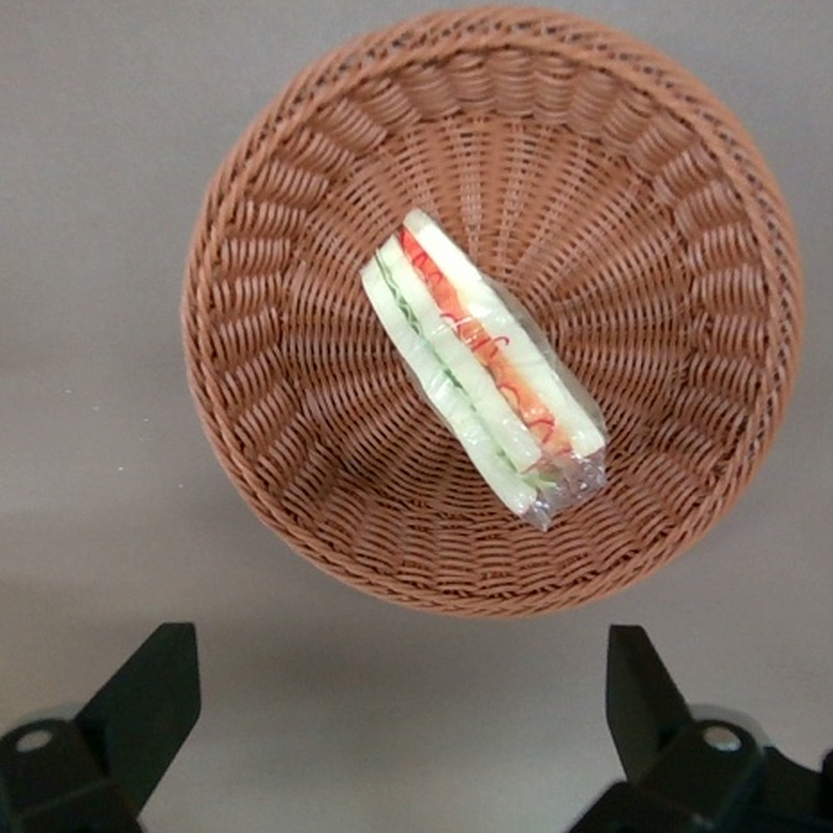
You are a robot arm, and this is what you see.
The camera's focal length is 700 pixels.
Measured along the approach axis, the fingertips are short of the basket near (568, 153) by 204 mm.
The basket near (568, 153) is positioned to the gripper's right.
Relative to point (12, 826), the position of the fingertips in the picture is higher.
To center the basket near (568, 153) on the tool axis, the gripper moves 67 mm to the right and 148 mm up.
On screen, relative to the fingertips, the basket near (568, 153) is higher.
